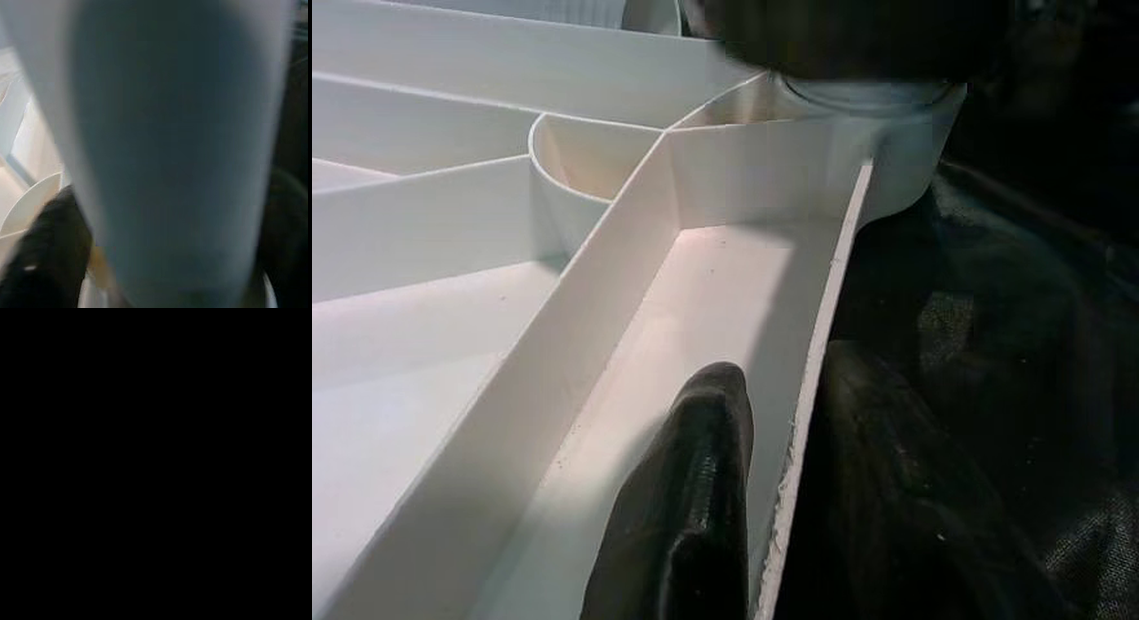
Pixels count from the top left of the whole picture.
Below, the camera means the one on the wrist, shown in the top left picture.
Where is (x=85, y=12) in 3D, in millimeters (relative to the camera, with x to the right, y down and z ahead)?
(-12, -24, 43)

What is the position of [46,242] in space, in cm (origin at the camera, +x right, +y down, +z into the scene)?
(-2.5, 2.1, 6.0)

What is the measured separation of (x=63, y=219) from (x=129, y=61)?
43 mm

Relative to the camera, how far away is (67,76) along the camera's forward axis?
0.05m

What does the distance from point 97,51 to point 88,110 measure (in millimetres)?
12

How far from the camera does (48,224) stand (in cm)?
6.3

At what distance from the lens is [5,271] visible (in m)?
0.06

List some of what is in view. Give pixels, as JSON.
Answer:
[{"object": "leg", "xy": [175, 147]}]

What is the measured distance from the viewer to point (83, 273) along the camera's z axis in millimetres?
65

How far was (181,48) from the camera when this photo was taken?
0.152 feet

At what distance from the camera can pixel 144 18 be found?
1.71 inches

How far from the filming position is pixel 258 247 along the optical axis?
0.07 meters

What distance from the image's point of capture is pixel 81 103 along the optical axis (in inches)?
2.05
